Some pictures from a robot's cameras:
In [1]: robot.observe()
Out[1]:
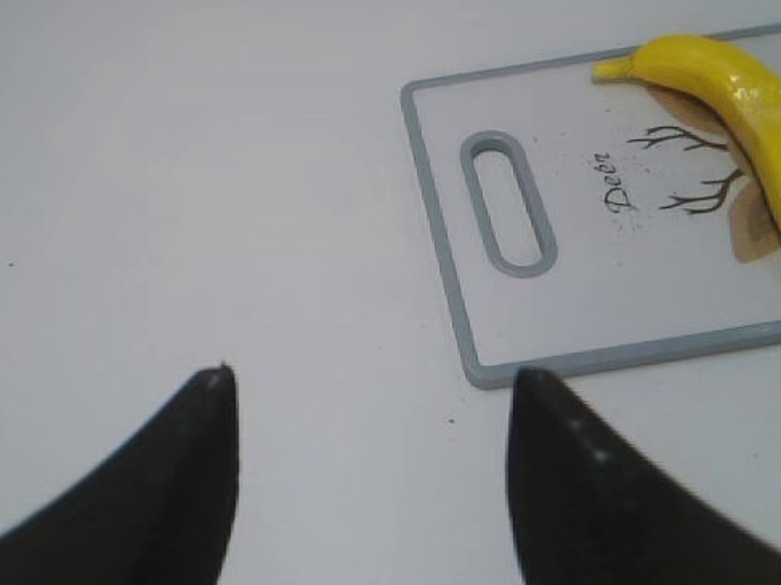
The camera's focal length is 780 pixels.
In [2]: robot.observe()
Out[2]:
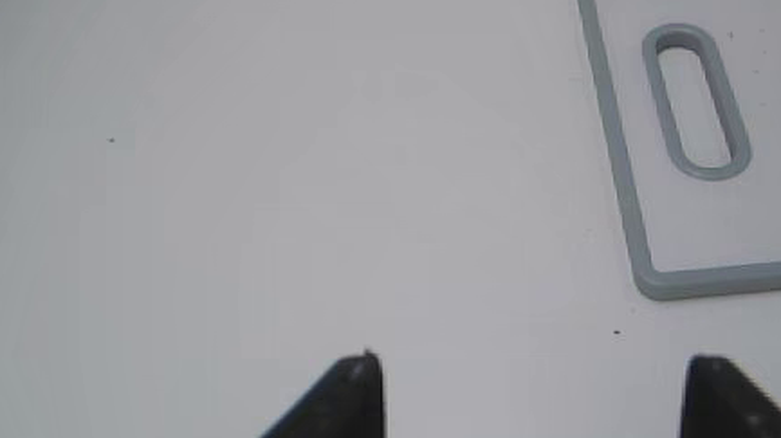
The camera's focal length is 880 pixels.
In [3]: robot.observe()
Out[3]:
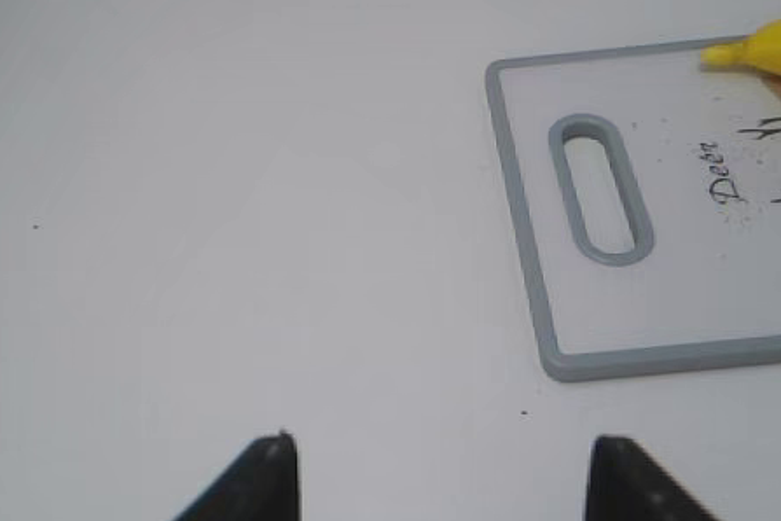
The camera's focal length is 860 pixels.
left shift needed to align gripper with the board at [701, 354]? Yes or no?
No.

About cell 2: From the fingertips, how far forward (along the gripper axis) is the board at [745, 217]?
10.7 in from the fingertips.

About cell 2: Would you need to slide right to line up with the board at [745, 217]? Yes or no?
Yes.

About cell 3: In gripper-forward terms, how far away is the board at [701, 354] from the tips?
9.7 in more.

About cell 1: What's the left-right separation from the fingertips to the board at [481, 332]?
About 2.5 in right.

